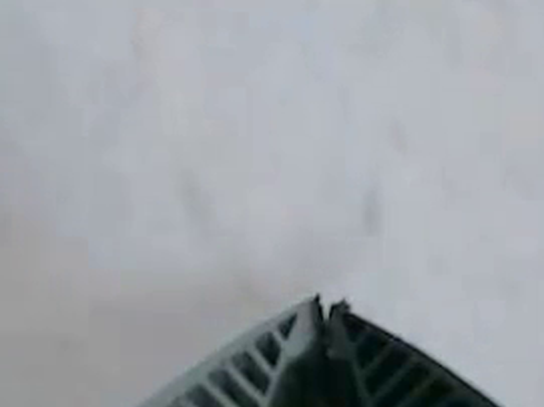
Estimate how far point <19, 137> lies from point <404, 215> in the physical scene. (Unit: millimeters) A rough figure will do.
Answer:
~68 millimetres
Range to point <360, 113> in millimeters? A rough figure will do.
Answer:
~144 millimetres
280 millimetres — is point <344, 351> closer than that to the camera?
Answer:
Yep
camera to point <19, 137> distance pls
(Unit: millimeters) A rough figure will do.
Answer:
~161 millimetres
Please verify whether the lens is less than 70 millimetres from point <45, 139>.
Answer:
Nope
